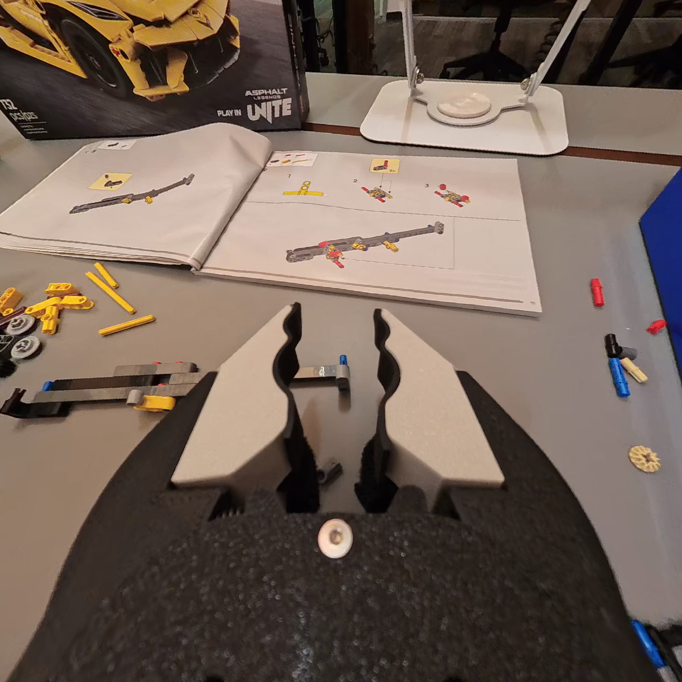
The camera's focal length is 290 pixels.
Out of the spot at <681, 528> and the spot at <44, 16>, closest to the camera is the spot at <681, 528>.
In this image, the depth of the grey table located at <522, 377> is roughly 179 mm.
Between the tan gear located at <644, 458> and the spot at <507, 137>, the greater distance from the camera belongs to the spot at <507, 137>.
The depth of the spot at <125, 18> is 285 mm.
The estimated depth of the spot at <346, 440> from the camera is 167 mm.
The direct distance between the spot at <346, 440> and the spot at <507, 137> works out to 364 mm.
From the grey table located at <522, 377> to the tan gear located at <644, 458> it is 67 mm.
